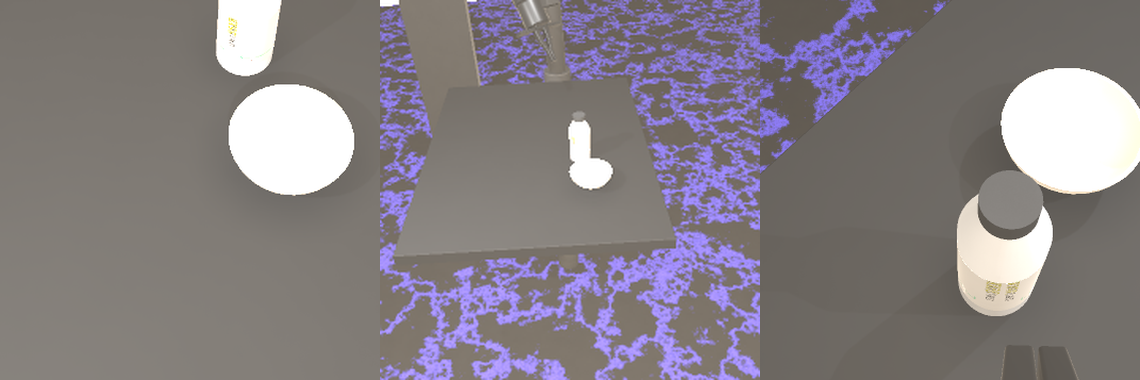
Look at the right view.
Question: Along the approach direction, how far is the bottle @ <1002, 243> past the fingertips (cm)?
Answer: 14.3

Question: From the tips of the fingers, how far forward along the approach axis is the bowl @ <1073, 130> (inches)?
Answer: 12.1

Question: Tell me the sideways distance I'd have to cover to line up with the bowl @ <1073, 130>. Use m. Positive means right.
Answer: 0.049

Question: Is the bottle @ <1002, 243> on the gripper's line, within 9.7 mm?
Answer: no

